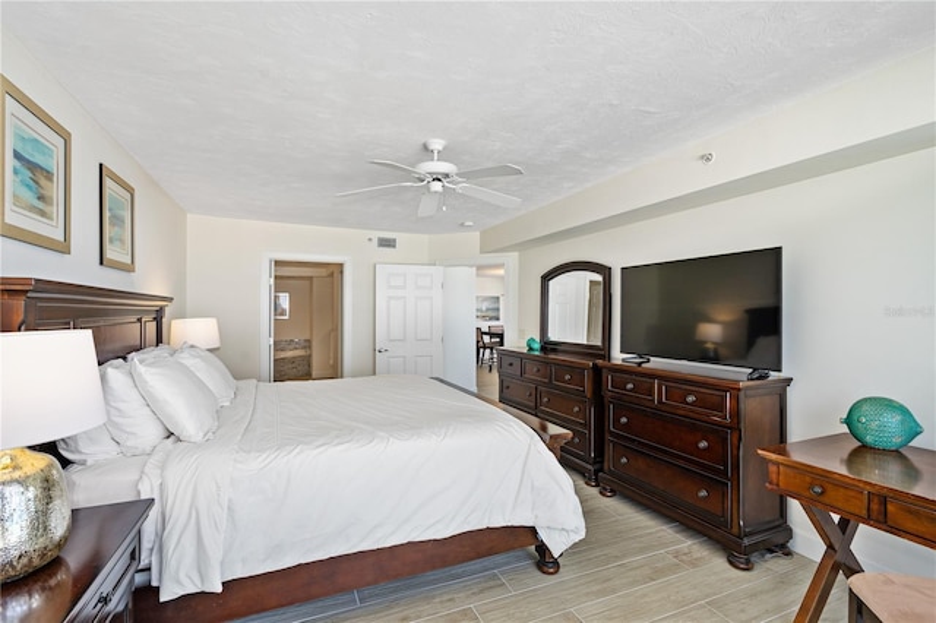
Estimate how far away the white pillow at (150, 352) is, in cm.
265.2
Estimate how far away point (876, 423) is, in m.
1.891
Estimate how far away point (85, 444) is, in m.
1.877
